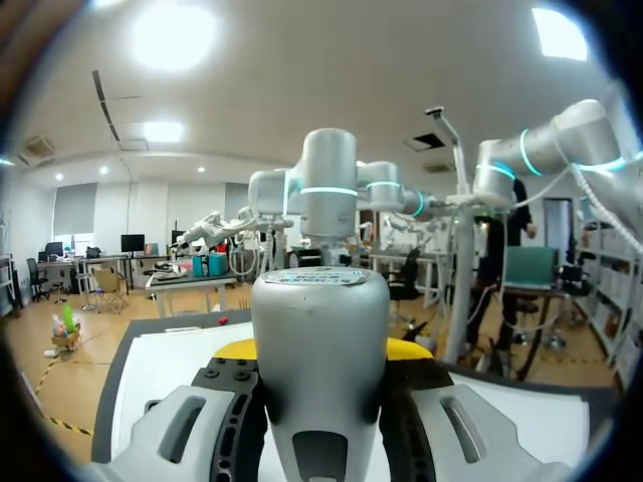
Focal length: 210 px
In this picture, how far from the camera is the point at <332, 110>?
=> 2.30 meters.
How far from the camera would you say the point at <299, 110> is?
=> 2.29 meters.
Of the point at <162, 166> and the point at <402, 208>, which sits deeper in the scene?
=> The point at <162, 166>.
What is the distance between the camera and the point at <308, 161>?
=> 0.34 meters.
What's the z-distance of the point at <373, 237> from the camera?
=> 5.81 meters.
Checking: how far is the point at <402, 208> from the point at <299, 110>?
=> 2.30 meters.
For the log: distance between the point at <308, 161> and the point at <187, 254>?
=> 5.15 meters.
